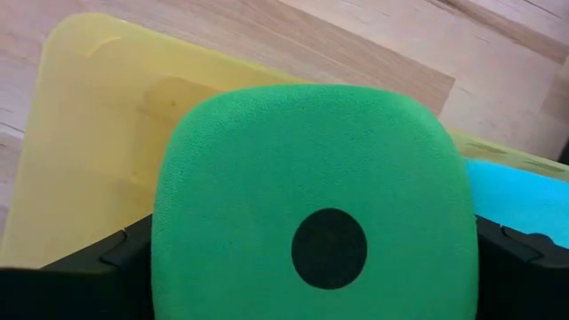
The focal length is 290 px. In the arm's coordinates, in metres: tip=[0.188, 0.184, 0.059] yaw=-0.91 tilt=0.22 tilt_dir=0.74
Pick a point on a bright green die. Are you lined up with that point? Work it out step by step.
Bright green die: at (310, 204)
Going straight down, the gripper lands at: (311, 207)
Error right in the image: about -0.004 m
Error up in the image: about 0.014 m
Image right, in the arm's axes = (cos(yaw), sin(yaw)) = (cos(-0.91), sin(-0.91)) = (0.614, -0.790)
Image up, in the arm's axes = (-sin(yaw), cos(yaw)) = (0.790, 0.614)
Move = error right * image right + error up * image up = -0.004 * (0.614, -0.790) + 0.014 * (0.790, 0.614) = (0.009, 0.012) m
Goal = tip + move = (0.188, 0.184) + (0.009, 0.012) = (0.197, 0.196) m
Length of the move = sqrt(0.009^2 + 0.012^2) = 0.015 m
Lined up (within 0.02 m)? 0.015 < 0.02, so yes
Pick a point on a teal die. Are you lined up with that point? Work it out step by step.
Teal die: at (524, 200)
Going straight down, the gripper lands at: (311, 207)
Error right in the image: about 0.078 m
Error up in the image: about 0.004 m
Image right, in the arm's axes = (cos(yaw), sin(yaw)) = (cos(-0.91), sin(-0.91)) = (0.614, -0.790)
Image up, in the arm's axes = (-sin(yaw), cos(yaw)) = (0.790, 0.614)
Move = error right * image right + error up * image up = 0.078 * (0.614, -0.790) + 0.004 * (0.790, 0.614) = (0.051, -0.059) m
Goal = tip + move = (0.188, 0.184) + (0.051, -0.059) = (0.239, 0.125) m
Length of the move = sqrt(0.051^2 + (-0.059)^2) = 0.078 m
Lined up (within 0.02 m)? 0.078 >= 0.02, so no
